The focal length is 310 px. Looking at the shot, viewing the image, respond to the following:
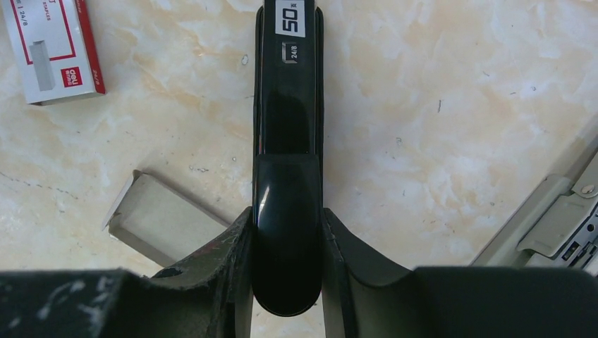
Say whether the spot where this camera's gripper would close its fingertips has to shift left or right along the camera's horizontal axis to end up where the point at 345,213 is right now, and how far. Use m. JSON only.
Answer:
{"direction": "right", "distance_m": 0.032}

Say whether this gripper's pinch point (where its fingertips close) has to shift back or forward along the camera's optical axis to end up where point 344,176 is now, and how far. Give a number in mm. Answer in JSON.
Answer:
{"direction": "forward", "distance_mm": 31}

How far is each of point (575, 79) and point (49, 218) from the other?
0.323m

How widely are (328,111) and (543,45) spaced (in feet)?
0.428

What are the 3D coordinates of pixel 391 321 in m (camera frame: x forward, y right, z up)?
(0.051, 0.016, -0.026)

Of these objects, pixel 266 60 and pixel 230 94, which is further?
pixel 230 94

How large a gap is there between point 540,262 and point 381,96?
12.3 cm

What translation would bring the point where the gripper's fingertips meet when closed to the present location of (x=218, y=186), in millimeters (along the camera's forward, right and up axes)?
(32, -44, 11)

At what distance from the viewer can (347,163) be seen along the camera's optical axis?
0.179 metres

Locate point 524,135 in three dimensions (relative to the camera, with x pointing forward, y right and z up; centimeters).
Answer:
(17.8, 13.3, 2.1)

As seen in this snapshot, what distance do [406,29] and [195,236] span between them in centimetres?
17.3

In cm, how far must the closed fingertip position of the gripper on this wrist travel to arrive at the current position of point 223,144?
6.2

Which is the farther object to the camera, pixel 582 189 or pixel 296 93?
pixel 582 189

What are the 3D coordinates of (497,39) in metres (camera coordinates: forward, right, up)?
(0.174, 0.115, 0.076)

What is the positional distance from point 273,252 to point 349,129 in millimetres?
91

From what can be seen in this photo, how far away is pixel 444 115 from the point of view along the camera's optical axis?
0.177 metres

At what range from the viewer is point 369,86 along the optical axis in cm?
17.6

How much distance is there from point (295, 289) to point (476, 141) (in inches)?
5.41

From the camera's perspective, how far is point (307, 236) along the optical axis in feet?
0.389

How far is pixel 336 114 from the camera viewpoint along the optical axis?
0.177m

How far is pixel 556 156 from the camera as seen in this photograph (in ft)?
0.588

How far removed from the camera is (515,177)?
0.180 m

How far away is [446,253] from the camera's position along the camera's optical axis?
18.3 cm

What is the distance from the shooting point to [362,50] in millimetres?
175

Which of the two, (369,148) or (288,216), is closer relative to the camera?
(288,216)
